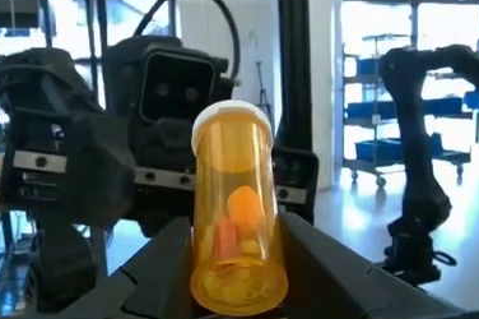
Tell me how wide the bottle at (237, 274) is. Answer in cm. around 2.1 centimeters
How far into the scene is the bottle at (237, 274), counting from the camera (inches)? around 3.7 inches
